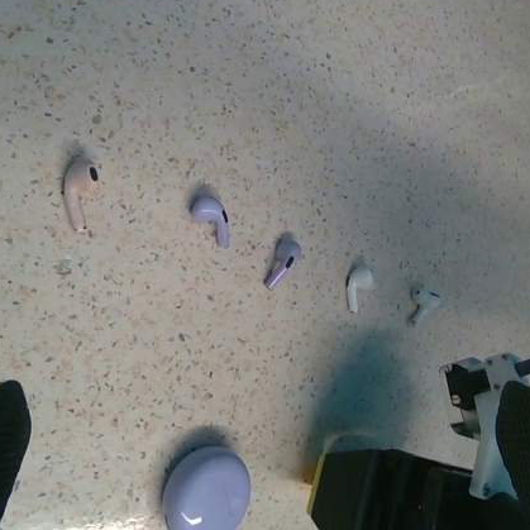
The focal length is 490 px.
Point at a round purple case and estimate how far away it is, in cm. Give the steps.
Pixel: (206, 492)
Edges: (163, 488), (251, 488)
Size in the image = 251 - 163 = 88 px
Physical size ≈ 4.8 cm
Depth = focal length * physical size / size in the image = 490 * 4.8 / 88 = 26.7 cm
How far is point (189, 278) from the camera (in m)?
0.26
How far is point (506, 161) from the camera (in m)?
0.49
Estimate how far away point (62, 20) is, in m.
0.22
